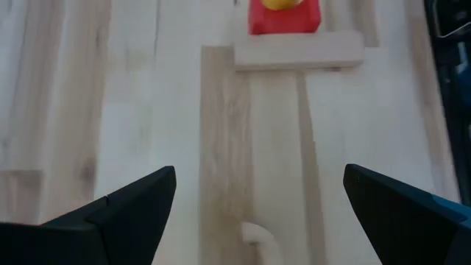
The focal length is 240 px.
In the gripper's forward direction, the gap from the tips to the red block measures 14.4cm.
To point straight at the red block, the robot's hand shifts in its camera picture up.
Depth aside, aligning with the pale wood bar needs a move of 4.6cm to the right and 5.1cm up.
